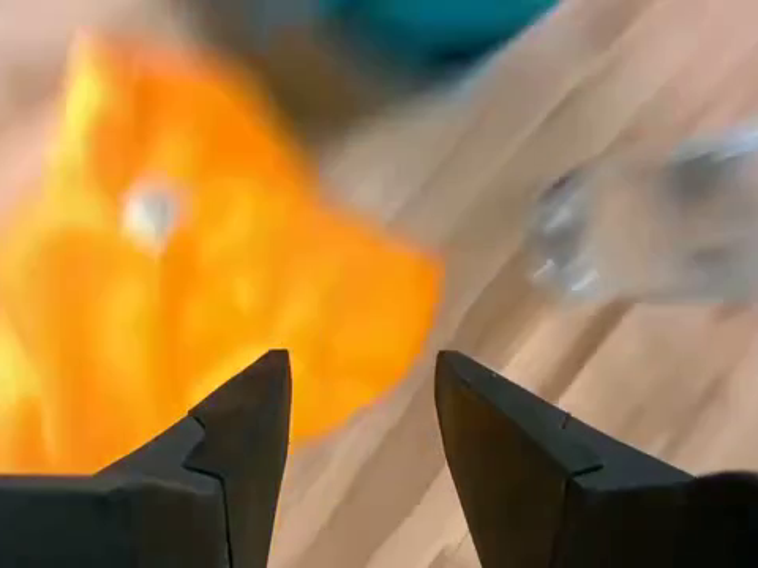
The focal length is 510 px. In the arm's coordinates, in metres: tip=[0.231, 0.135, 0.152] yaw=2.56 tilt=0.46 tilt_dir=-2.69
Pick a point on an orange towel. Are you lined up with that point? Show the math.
Orange towel: at (163, 300)
Spot straight below the gripper: (269, 339)
Offset right in the picture ~ -0.050 m
Offset up in the picture ~ 0.018 m
Picture right, in the arm's axes = (cos(yaw), sin(yaw)) = (cos(2.56), sin(2.56)) = (-0.836, 0.549)
Picture up, in the arm's axes = (-sin(yaw), cos(yaw)) = (-0.549, -0.836)
Move = offset right * picture right + offset up * picture up = -0.050 * (-0.836, 0.549) + 0.018 * (-0.549, -0.836) = (0.032, -0.042) m
Target = tip + move = (0.231, 0.135) + (0.032, -0.042) = (0.263, 0.093) m
Distance to move = sqrt(0.032**2 + (-0.042)**2) = 0.053 m
Lined up (within 0.02 m)? 0.053 >= 0.02, so no
